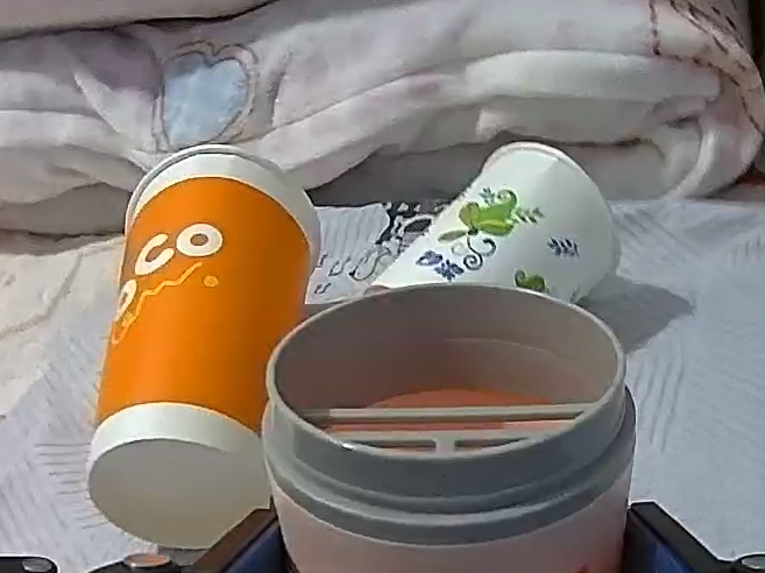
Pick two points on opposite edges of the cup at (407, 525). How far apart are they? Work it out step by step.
True span ≈ 4.8 cm
Edges: (281, 524), (623, 528)
Span in pixels = √((623 − 281)² + (528 − 524)²) = 342 px
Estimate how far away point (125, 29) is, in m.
0.45
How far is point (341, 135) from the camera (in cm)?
39.8
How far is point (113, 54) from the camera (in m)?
0.44
